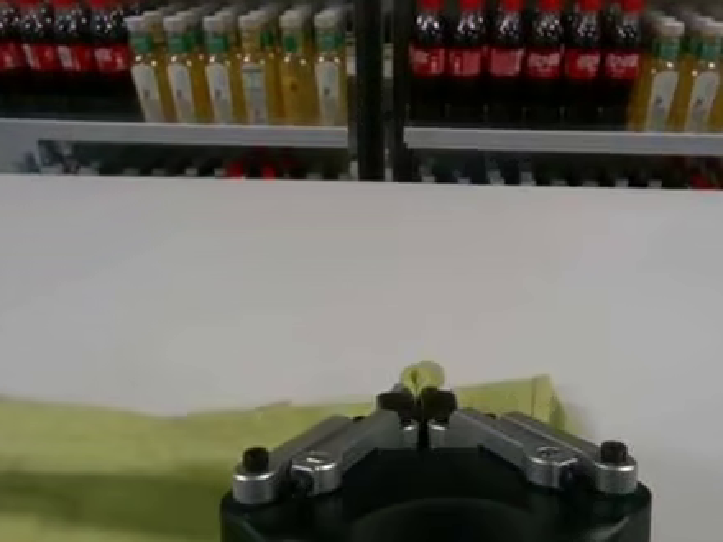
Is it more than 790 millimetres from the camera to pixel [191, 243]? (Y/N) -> N
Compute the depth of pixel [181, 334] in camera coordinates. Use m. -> About 0.352 metres from the camera.
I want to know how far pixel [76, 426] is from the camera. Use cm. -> That's 28.1 centimetres.
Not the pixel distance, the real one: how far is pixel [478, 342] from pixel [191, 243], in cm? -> Best guess: 26.1 centimetres.
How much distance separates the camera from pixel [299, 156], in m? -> About 1.271 metres from the camera.
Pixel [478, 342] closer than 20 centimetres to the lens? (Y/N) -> N
